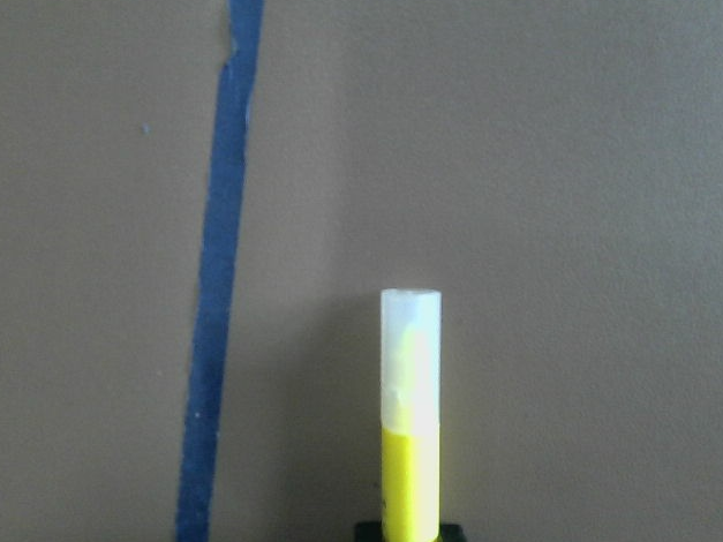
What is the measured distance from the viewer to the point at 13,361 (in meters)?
0.153

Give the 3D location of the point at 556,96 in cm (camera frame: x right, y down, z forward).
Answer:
(5.2, -4.7, 14.2)

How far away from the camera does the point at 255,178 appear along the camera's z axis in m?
0.147

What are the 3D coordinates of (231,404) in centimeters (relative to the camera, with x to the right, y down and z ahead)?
(-3.7, 3.8, 15.1)

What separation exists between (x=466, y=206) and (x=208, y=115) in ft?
0.246

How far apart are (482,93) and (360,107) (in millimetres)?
33

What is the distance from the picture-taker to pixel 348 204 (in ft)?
0.479

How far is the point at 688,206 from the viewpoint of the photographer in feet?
0.467

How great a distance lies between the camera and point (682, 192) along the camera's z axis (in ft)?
0.466

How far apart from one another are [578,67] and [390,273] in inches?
2.92

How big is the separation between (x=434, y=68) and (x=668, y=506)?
137mm

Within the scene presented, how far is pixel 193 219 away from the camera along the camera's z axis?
0.148 metres

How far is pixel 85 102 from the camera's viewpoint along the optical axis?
14.7cm

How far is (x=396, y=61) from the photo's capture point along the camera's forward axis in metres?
0.143

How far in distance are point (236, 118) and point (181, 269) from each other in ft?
0.146

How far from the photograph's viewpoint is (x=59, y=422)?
0.154 metres

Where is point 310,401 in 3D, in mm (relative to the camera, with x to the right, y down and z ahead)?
(-14, 37, 150)
